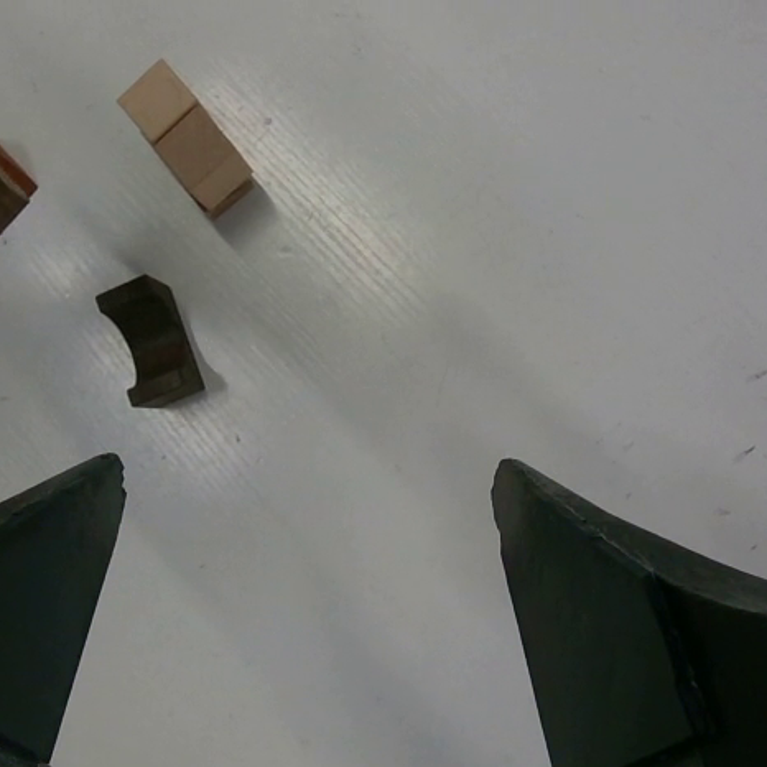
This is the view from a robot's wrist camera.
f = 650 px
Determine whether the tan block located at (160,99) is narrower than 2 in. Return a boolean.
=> True
